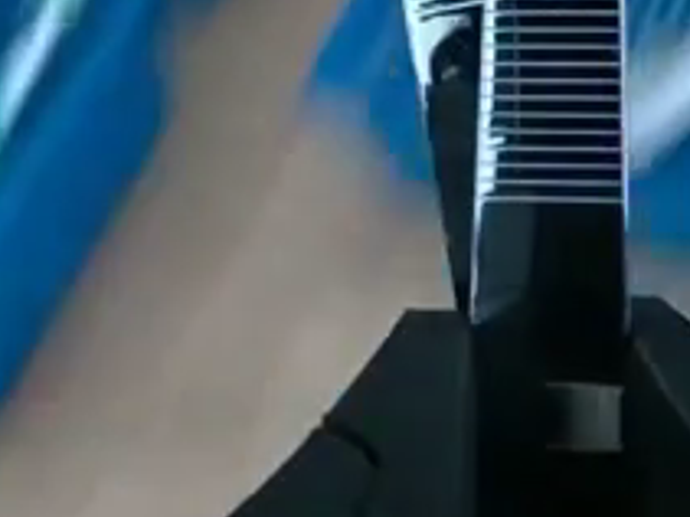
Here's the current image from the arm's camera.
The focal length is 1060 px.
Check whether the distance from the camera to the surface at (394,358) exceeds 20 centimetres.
No.

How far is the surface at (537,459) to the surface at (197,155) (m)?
0.266 metres.

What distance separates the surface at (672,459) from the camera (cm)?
7.7 centimetres.

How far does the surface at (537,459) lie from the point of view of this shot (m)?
0.090 metres.

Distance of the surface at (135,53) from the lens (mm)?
321 millimetres.

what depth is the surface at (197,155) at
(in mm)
343 millimetres.

